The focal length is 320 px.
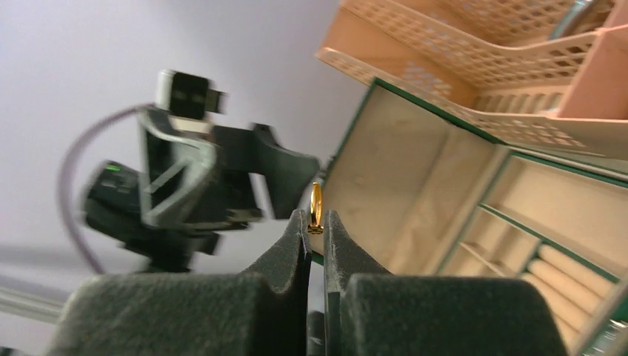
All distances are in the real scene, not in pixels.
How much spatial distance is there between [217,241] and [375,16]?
0.36m

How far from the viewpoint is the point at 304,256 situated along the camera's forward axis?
0.302 feet

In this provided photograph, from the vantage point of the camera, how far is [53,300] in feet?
2.22

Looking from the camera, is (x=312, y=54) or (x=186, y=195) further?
(x=312, y=54)

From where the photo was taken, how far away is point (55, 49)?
22.99 inches

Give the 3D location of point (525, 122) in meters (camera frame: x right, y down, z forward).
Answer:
(0.213, -0.064, 0.330)

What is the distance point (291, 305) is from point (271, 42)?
2.236 ft

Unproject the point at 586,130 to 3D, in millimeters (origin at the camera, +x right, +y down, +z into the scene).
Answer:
(228, -46, 273)

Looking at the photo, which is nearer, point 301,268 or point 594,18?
point 301,268

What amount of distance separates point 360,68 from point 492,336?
429 mm

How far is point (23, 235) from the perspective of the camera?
2.093 feet

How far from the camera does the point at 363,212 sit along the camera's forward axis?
1.299 ft

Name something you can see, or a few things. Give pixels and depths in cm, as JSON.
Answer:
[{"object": "green box", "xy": [404, 159], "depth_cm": 38.2}]

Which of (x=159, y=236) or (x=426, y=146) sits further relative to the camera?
(x=426, y=146)

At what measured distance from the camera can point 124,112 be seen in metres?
0.63

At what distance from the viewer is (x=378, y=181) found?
38.8 cm

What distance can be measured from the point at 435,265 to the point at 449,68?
0.31m

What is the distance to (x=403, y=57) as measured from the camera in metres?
0.49
